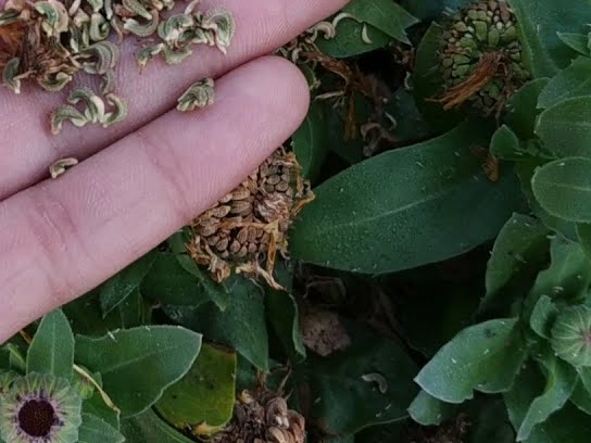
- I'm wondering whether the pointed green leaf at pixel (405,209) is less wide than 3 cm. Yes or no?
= yes
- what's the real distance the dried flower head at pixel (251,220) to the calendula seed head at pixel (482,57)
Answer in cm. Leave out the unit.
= 5
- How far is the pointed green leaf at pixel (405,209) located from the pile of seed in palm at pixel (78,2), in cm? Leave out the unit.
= 7
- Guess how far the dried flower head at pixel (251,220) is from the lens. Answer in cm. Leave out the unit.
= 23
